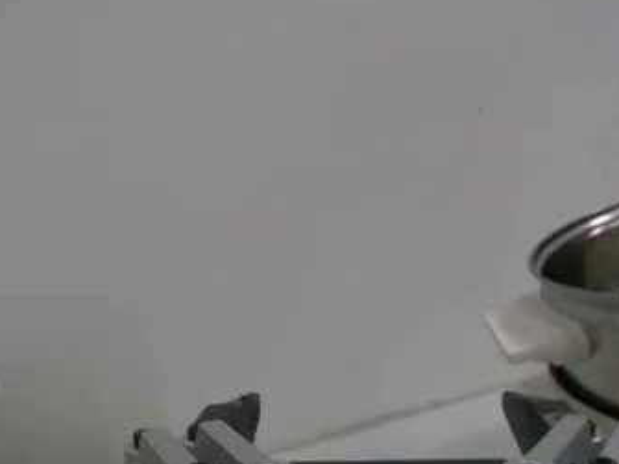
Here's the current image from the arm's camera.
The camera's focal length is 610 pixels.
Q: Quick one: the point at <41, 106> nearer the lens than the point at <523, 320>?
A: No.
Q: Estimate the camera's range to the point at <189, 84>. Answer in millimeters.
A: 684 mm.
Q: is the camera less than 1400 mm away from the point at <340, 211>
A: Yes.
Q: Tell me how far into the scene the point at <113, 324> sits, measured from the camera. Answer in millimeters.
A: 731 mm.
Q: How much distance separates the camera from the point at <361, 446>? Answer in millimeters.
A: 676 mm.
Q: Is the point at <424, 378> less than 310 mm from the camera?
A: No.
